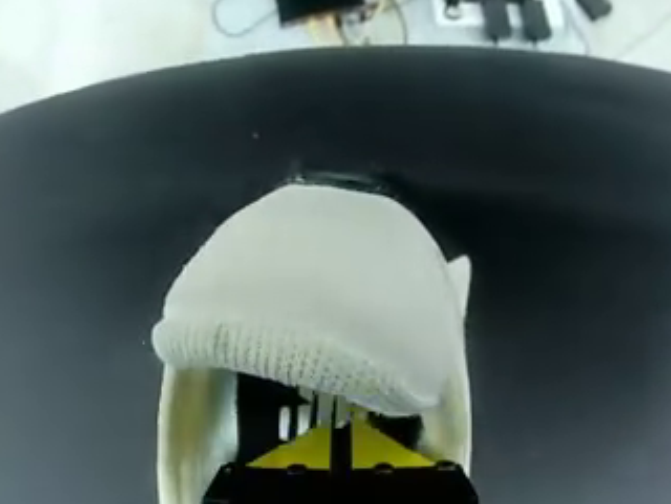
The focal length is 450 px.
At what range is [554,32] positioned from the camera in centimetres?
73.4

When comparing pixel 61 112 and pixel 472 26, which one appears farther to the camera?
pixel 472 26

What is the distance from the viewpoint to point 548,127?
0.160 m

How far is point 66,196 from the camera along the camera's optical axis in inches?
6.97

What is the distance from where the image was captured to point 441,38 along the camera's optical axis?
773 millimetres

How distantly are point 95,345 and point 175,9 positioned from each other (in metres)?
1.007

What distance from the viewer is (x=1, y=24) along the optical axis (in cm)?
97.2

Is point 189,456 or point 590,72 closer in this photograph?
point 189,456

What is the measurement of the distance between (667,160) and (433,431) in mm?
161

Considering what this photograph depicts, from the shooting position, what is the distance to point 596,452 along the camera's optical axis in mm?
167

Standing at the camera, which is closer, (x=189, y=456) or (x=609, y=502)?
(x=189, y=456)

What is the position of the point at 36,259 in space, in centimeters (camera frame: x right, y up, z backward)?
(-14.6, -0.3, -18.0)

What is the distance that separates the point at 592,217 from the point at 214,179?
0.155 metres

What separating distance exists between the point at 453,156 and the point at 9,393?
0.256m

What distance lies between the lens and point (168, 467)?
10.2 cm

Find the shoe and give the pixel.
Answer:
(305, 309)

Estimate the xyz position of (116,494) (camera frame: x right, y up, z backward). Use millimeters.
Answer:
(-116, -126, -187)

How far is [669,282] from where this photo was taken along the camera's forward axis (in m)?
0.160
